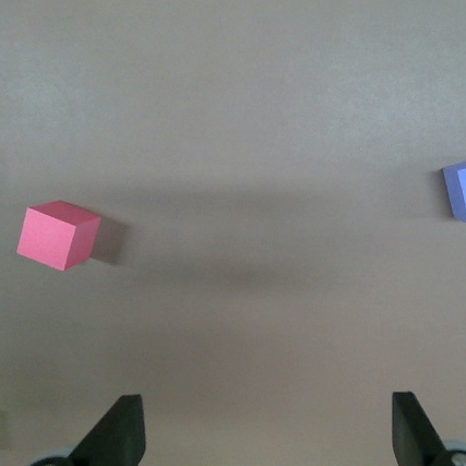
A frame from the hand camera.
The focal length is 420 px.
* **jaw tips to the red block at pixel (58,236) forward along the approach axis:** 13.0 inches
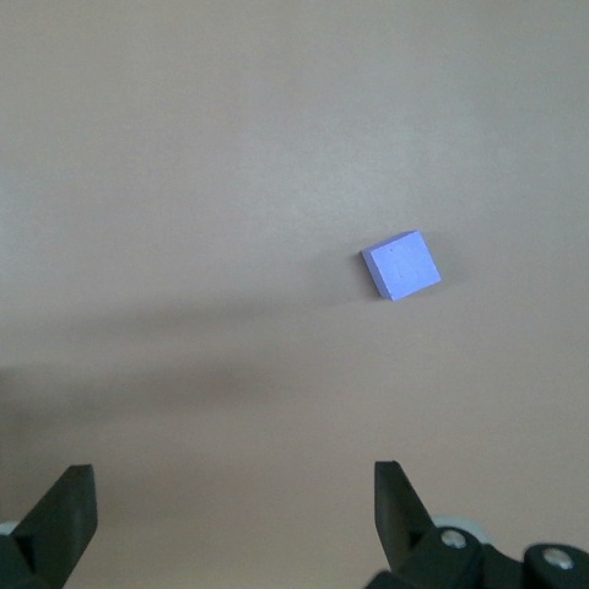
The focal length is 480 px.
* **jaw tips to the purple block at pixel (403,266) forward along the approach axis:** 14.3 inches
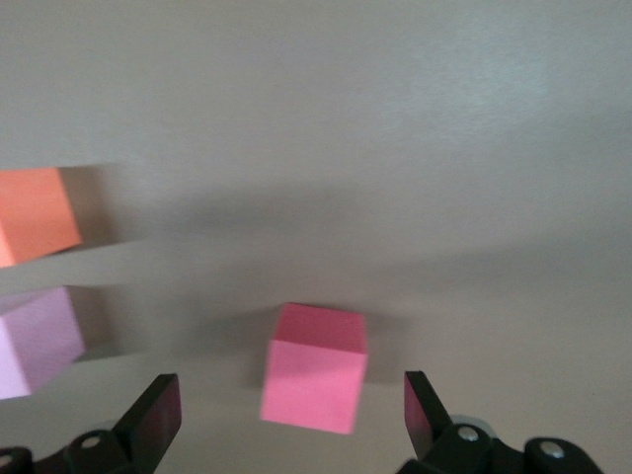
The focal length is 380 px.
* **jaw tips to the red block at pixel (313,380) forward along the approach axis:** 2.8 inches
